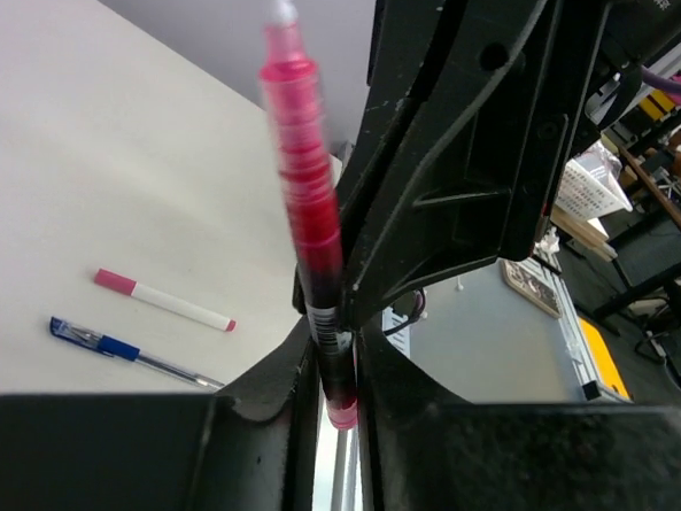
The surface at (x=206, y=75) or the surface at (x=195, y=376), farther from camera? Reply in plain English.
Of the surface at (x=206, y=75) and the surface at (x=195, y=376), the one with the larger depth is the surface at (x=206, y=75).
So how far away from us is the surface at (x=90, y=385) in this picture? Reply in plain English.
The z-distance from the camera to the surface at (x=90, y=385) is 0.316 m.
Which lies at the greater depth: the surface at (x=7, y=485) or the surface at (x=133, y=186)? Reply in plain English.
Seen from the camera, of the surface at (x=7, y=485) and the surface at (x=133, y=186) the further one is the surface at (x=133, y=186).
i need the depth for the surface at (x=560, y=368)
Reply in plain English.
The distance between the lens and the surface at (x=560, y=368) is 0.746 m.
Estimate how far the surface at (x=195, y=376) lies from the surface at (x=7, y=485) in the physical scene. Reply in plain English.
The distance of the surface at (x=7, y=485) from the surface at (x=195, y=376) is about 0.356 m.
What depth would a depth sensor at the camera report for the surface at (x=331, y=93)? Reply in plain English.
The estimated depth of the surface at (x=331, y=93) from the camera is 0.730 m.
